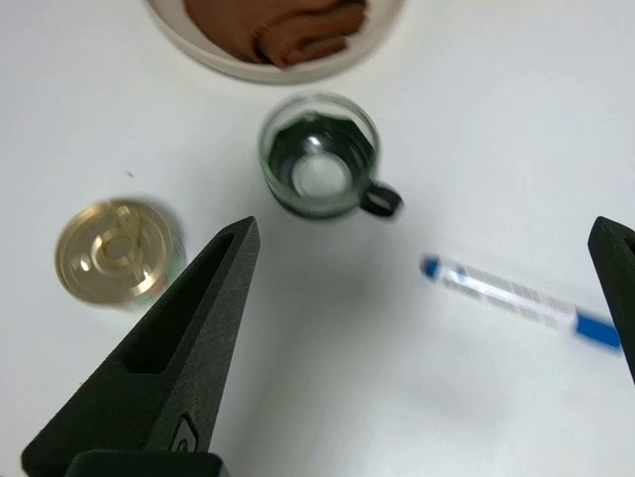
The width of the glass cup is 7.8 centimeters.
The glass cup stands 4.6 centimeters high.
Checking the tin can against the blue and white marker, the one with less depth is the tin can.
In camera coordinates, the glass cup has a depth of 34.0 centimeters.
